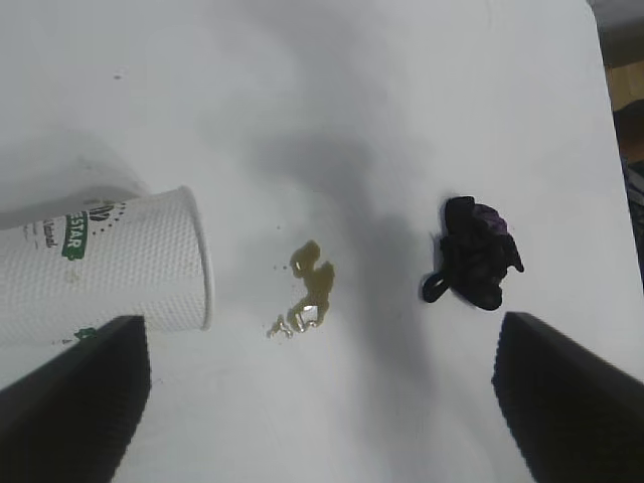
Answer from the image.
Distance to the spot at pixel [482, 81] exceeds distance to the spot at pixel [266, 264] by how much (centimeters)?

10.5 cm

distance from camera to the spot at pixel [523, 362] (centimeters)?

11.1 cm

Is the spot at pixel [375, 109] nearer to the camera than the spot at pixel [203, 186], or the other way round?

the spot at pixel [203, 186]

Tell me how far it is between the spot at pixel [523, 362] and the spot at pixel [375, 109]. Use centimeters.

37.7 cm

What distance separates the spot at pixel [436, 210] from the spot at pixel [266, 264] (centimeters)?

17.0 cm

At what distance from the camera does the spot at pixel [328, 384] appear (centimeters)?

42.6 cm

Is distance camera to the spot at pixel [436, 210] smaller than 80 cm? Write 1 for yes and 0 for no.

1

